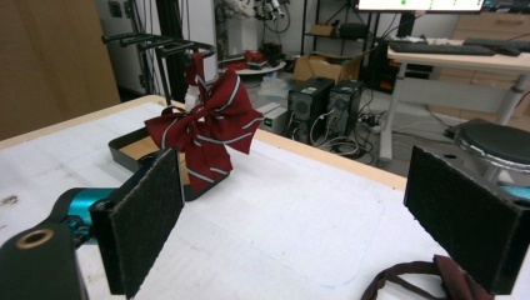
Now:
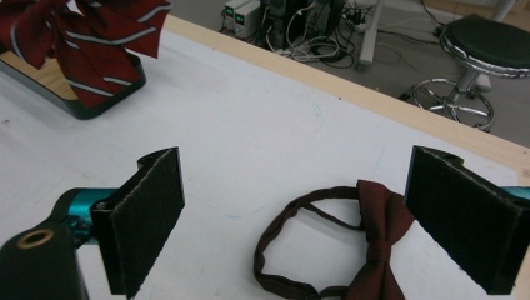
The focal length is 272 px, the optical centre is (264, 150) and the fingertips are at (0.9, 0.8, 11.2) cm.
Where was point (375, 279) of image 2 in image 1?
out of view
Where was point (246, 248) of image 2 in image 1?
out of view
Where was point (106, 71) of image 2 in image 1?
[213, 163]
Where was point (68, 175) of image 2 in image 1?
[180, 247]
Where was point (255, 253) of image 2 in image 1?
out of view
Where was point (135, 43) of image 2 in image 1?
[236, 143]
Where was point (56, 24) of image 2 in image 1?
[192, 130]
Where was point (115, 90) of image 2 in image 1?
[216, 178]
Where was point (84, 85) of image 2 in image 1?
[196, 173]
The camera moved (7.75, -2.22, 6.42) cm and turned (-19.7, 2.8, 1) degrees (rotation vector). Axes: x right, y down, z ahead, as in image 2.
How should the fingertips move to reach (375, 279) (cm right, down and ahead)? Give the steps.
In image 1: out of view, so can't triangulate
Depth ≈ 18.6 cm
Right of the camera = (x − centre x) × depth ÷ focal length = (375 − 264) × 18.6 ÷ 272 = 7.6 cm
Down from the camera = (y − centre y) × depth ÷ focal length = (279 − 150) × 18.6 ÷ 272 = 8.8 cm
Offset = (right, down, depth) − fingertips = (7.6, 8.8, 18.6) − (0.9, 0.8, 11.2) = (6.7, 8.0, 7.4) cm
Would the fingertips close on that exact spot? no
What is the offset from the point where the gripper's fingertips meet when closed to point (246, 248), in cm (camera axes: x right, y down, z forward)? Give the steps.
In image 1: out of view, so can't triangulate
Depth ≈ 21.9 cm
Right of the camera = (x − centre x) × depth ÷ focal length = (246 − 264) × 21.9 ÷ 272 = -1.4 cm
Down from the camera = (y − centre y) × depth ÷ focal length = (248 − 150) × 21.9 ÷ 272 = 7.9 cm
Offset = (right, down, depth) − fingertips = (-1.4, 7.9, 21.9) − (0.9, 0.8, 11.2) = (-2.3, 7.1, 10.7) cm
Would the fingertips close on that exact spot? no
